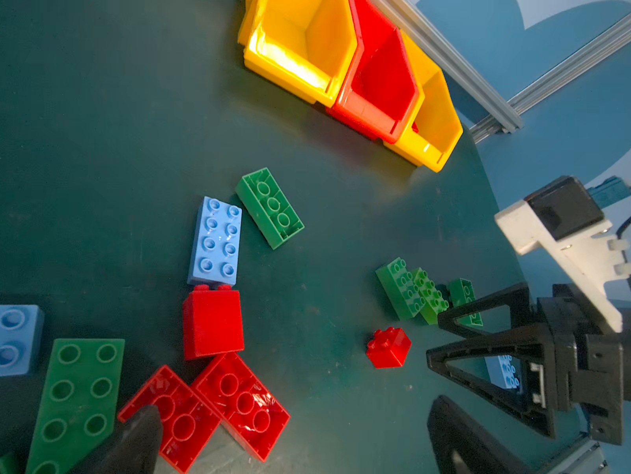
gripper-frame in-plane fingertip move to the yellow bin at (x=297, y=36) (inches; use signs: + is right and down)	[0.7, -7.2]
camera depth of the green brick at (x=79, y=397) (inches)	5.2
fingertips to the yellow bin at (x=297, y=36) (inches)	17.6
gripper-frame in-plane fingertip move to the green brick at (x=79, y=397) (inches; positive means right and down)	[-4.1, 1.2]
